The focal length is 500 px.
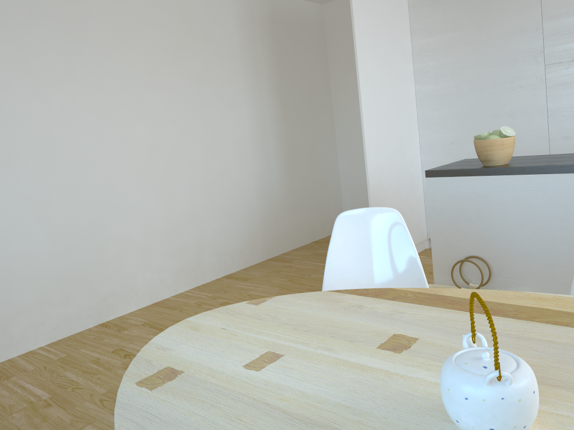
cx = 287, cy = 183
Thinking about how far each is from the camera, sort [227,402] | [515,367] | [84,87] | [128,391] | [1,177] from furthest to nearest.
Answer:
[84,87] > [1,177] > [128,391] > [227,402] > [515,367]

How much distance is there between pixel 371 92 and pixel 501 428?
3.49 meters

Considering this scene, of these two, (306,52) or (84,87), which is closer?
(84,87)

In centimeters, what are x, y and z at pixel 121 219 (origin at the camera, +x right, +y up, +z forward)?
(-127, -28, 379)

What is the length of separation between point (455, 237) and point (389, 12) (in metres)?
2.37

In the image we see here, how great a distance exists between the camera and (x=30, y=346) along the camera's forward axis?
3274 mm

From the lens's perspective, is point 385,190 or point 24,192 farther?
point 385,190

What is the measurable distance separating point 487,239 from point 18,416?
8.26 feet

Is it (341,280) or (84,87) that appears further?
(84,87)

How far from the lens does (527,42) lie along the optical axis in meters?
3.95

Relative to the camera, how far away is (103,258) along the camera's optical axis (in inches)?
145

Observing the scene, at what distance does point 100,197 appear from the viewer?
3668 mm

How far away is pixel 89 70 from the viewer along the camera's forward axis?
3.62m

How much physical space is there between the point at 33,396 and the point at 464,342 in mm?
2569

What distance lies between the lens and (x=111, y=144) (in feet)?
12.3

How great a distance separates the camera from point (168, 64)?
4.15 meters

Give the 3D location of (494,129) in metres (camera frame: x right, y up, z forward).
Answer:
(1.76, 0.46, 4.21)

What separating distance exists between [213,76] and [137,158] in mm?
1108

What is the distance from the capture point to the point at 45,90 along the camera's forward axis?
3.38m

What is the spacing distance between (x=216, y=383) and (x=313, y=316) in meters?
0.39

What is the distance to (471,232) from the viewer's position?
2623mm

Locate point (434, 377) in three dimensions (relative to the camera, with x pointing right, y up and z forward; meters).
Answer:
(0.29, -0.38, 0.97)

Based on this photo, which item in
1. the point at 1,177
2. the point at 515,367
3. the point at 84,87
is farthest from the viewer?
the point at 84,87
